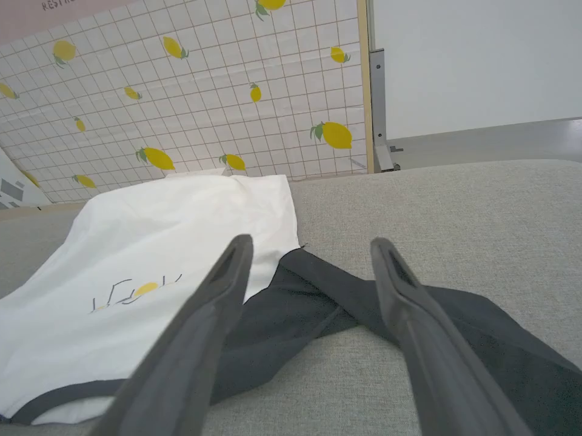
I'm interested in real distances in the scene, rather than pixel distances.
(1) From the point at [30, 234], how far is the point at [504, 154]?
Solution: around 129 cm
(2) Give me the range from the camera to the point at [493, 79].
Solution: around 85 cm
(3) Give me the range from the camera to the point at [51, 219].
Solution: around 50 cm
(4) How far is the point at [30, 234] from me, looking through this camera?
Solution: around 47 cm
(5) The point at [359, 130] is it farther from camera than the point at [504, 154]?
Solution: no
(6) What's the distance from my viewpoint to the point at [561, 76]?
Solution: around 82 cm
